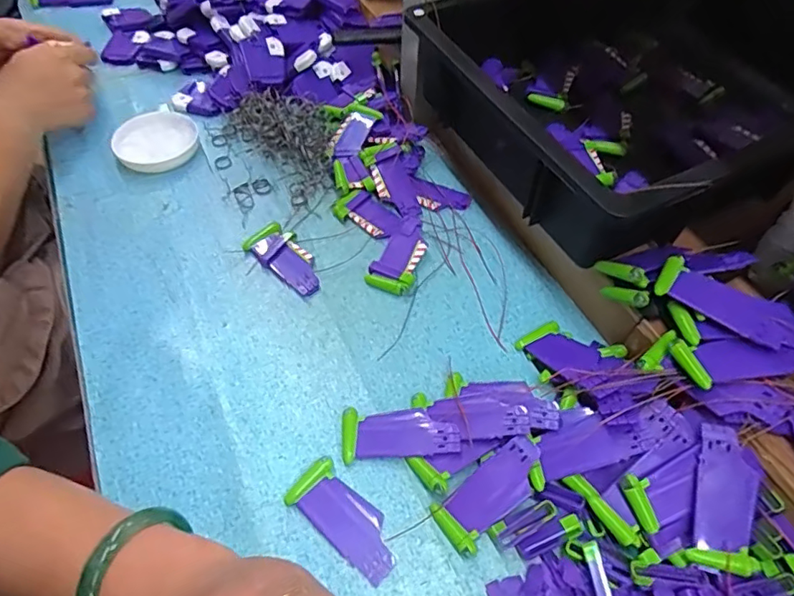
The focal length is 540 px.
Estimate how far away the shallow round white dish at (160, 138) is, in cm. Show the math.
Edges: (110, 142), (199, 142)
Physical size: about 10.2 cm
Size in pixels = 199 - 110 = 89 px
Depth = focal length * physical size / size in pixels = 540 * 10.2 / 89 = 61.9 cm
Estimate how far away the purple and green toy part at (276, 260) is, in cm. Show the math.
Edges: (251, 235), (318, 290)
Physical size: about 8.4 cm
Size in pixels = sqrt((318 - 251)^2 + (290 - 235)^2) = 87 px
Depth = focal length * physical size / size in pixels = 540 * 8.4 / 87 = 52.1 cm
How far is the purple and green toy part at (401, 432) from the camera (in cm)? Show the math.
Edges: (341, 441), (458, 428)
Physical size: about 9.1 cm
Size in pixels = sqrt((458 - 341)^2 + (441 - 428)^2) = 118 px
Depth = focal length * physical size / size in pixels = 540 * 9.1 / 118 = 41.6 cm
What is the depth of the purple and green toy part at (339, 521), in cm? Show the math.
Edges: (299, 476), (394, 565)
Physical size: about 9.2 cm
Size in pixels = sqrt((394 - 299)^2 + (565 - 476)^2) = 130 px
Depth = focal length * physical size / size in pixels = 540 * 9.2 / 130 = 38.2 cm
